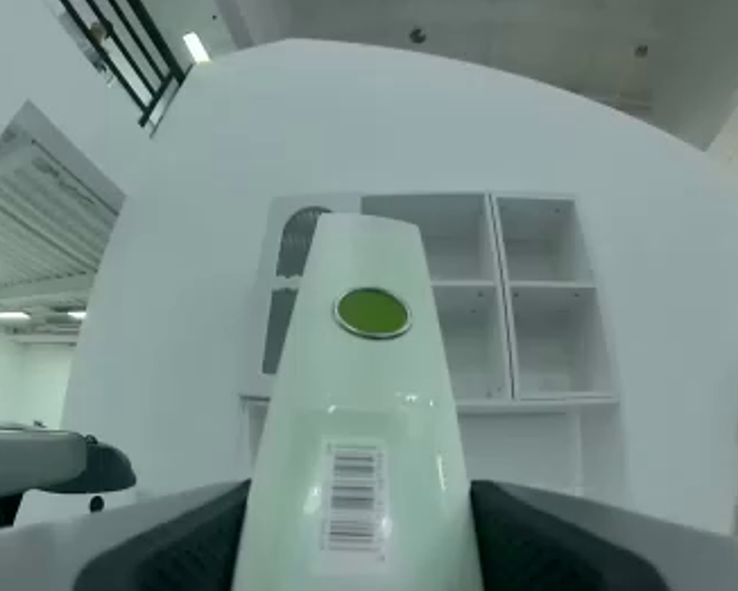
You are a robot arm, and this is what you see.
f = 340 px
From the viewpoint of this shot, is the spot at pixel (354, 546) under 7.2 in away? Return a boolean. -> true
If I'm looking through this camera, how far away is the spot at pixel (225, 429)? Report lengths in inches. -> roughly 41.9 in
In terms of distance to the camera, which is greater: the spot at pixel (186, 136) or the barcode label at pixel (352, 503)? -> the spot at pixel (186, 136)
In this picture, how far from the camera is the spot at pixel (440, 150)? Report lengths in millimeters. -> roughly 1497 mm
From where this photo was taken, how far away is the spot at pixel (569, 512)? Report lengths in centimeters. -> roughly 7.0 cm
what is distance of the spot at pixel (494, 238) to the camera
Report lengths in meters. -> roughly 0.967 m
